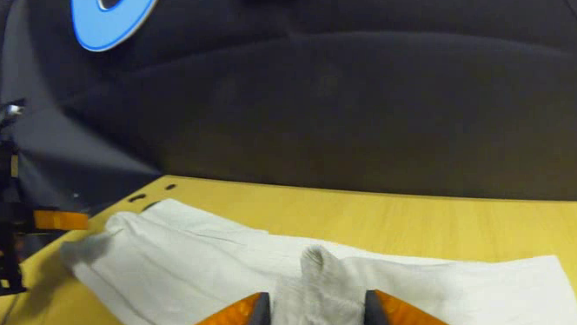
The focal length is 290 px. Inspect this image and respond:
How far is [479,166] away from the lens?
27.9 centimetres

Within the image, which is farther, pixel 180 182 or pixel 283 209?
pixel 180 182

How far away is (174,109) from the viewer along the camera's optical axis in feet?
1.442

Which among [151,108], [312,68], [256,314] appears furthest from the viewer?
[151,108]

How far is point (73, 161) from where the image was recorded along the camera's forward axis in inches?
23.93

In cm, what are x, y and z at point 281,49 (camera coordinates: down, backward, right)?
(-15.1, -30.4, -1.1)

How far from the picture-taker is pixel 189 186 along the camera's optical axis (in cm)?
53.9

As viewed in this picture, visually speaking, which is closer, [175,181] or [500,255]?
[500,255]

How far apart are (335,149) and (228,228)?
187 mm

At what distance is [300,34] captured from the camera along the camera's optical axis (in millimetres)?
281

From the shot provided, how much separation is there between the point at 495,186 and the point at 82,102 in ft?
2.733

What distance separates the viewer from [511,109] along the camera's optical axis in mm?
222

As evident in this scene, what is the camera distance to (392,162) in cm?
33.3

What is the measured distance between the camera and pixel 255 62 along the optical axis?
32.8cm

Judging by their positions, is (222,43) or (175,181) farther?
(175,181)

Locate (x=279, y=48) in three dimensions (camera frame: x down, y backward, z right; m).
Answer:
(-0.153, -0.302, -0.013)

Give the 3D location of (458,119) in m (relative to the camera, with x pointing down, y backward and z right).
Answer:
(-0.056, -0.260, 0.185)

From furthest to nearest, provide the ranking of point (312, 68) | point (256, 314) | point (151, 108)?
point (151, 108) > point (312, 68) > point (256, 314)

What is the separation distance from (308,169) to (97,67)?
512 millimetres

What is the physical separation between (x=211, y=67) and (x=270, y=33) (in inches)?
4.29

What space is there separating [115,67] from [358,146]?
0.484 metres

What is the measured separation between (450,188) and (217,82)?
35.8 cm

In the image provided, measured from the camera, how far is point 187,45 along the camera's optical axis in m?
0.350
